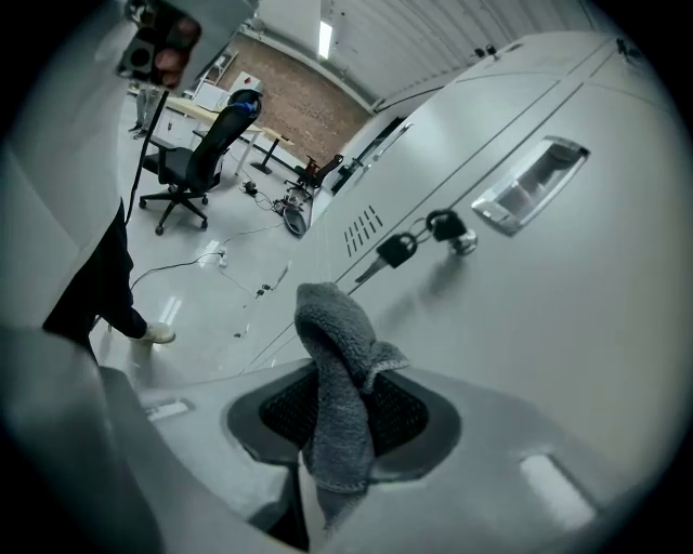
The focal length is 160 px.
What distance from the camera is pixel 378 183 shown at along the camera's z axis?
23.2 cm

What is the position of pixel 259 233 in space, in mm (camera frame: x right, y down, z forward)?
(-931, -477, 1576)

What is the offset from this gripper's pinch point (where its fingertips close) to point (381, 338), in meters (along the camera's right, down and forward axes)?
(0.033, -0.008, 0.012)

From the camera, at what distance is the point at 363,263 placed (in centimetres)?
17.8

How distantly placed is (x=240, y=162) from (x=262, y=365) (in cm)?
296.4

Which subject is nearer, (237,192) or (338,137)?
(237,192)

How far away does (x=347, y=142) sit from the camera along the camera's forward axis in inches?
123.78

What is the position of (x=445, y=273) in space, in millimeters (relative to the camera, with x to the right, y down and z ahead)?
(65, -3, 99)

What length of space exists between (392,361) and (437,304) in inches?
1.81

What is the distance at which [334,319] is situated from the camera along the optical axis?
0.282ft

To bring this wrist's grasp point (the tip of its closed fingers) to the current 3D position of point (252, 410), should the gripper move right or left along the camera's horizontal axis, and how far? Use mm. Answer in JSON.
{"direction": "left", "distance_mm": 27}

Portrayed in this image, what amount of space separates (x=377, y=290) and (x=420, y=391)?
0.091m

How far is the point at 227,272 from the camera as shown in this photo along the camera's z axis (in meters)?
1.075

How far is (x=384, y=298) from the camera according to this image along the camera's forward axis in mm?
133

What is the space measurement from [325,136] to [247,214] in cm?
302.5

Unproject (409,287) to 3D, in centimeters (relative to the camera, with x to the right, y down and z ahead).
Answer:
(4.7, 0.7, 11.8)

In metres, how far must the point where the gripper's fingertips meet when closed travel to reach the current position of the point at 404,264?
0.088

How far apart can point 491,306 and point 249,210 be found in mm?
2187

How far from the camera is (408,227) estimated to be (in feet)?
0.472

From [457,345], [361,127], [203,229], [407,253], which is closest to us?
[457,345]

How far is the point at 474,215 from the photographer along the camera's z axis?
9.5 cm

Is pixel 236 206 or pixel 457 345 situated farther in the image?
pixel 236 206

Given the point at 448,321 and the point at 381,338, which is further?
the point at 381,338

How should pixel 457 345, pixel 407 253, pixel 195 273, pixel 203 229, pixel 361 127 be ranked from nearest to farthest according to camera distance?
pixel 457 345 < pixel 407 253 < pixel 195 273 < pixel 203 229 < pixel 361 127

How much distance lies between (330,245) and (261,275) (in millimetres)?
1218

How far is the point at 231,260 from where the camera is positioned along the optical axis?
1.157 metres

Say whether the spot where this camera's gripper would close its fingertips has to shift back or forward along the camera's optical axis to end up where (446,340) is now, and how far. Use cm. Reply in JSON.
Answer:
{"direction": "back", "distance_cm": 2.5}
